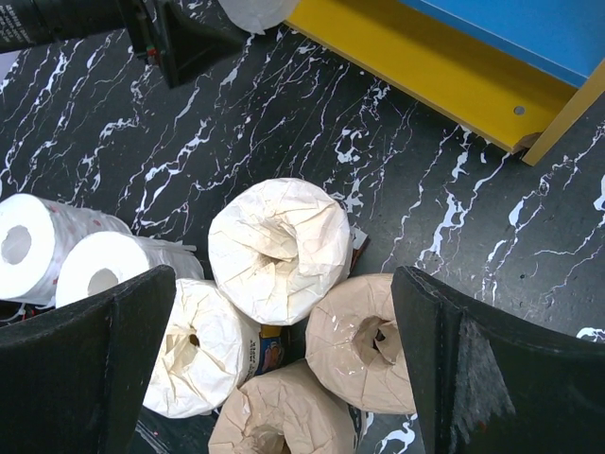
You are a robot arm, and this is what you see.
Q1. Is the paper towel wrapper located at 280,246 wider than what fits between fingers that open to 18 centimetres?
A) No B) Yes
A1. A

Q2. To get the blue board located at 558,35 over to the white roll located at 41,229, would it have to go right or left in the image?
A) right B) left
A2. B

Q3. As the image shows it, is the blue board located at 558,35 left or right of the paper towel wrapper?
A) left B) right
A3. B

Q4. In the wrist camera's frame, what's the left/right, up/down and forward/back translation from the tan roll located at 282,411 to the white roll located at 41,229?
A) 24.7 centimetres left, then 13.3 centimetres up, then 9.8 centimetres forward B) 24.7 centimetres right, then 13.3 centimetres down, then 9.8 centimetres forward C) 24.7 centimetres left, then 13.3 centimetres down, then 9.8 centimetres forward D) 24.7 centimetres right, then 13.3 centimetres up, then 9.8 centimetres forward
A4. A

Q5. is the blue board located at 558,35 down or up from the white roll located at 41,229 in the frame
A) down B) up
A5. B

